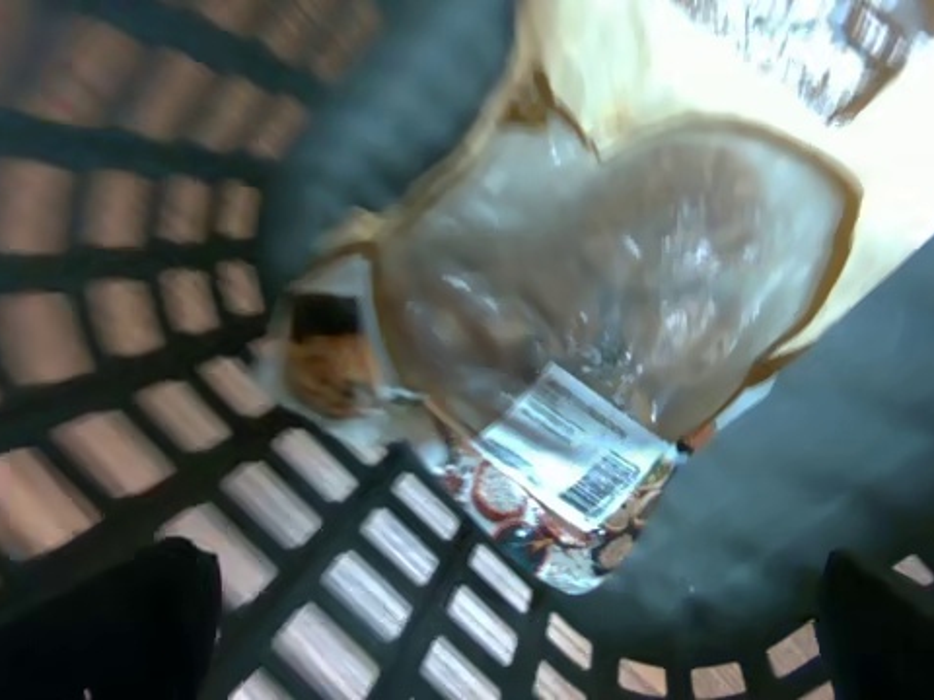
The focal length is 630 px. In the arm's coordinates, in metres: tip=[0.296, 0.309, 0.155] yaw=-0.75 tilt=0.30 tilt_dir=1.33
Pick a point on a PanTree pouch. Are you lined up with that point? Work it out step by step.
PanTree pouch: pixel (726, 148)
Going straight down, the gripper lands at: (560, 385)
Offset right in the image ≈ 0.048 m
Offset up in the image ≈ 0.075 m
Image right, in the arm's axes = (cos(yaw), sin(yaw)) = (cos(-0.75), sin(-0.75)) = (0.732, -0.682)
Image up, in the arm's axes = (-sin(yaw), cos(yaw)) = (0.682, 0.732)
Move = offset right · image right + offset up · image up = 0.048 · (0.732, -0.682) + 0.075 · (0.682, 0.732) = (0.086, 0.022) m
Goal = tip + move = (0.296, 0.309) + (0.086, 0.022) = (0.382, 0.331) m
Length of the move = √(0.086² + 0.022²) = 0.089 m
Lined up (within 0.02 m)? 0.089 ≥ 0.02, so no
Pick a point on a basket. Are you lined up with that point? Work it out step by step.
Basket: pixel (107, 214)
Going straight down, the gripper lands at: (560, 385)
Offset right in the image ≈ -0.109 m
Offset up in the image ≈ 0.054 m
Image right, in the arm's axes = (cos(yaw), sin(yaw)) = (cos(-0.75), sin(-0.75)) = (0.732, -0.682)
Image up, in the arm's axes = (-sin(yaw), cos(yaw)) = (0.682, 0.732)
Move = offset right · image right + offset up · image up = -0.109 · (0.732, -0.682) + 0.054 · (0.682, 0.732) = (-0.043, 0.114) m
Goal = tip + move = (0.296, 0.309) + (-0.043, 0.114) = (0.253, 0.423) m
Length of the move = √((-0.043)² + 0.114²) = 0.122 m
Lined up (within 0.02 m)? 0.122 ≥ 0.02, so no
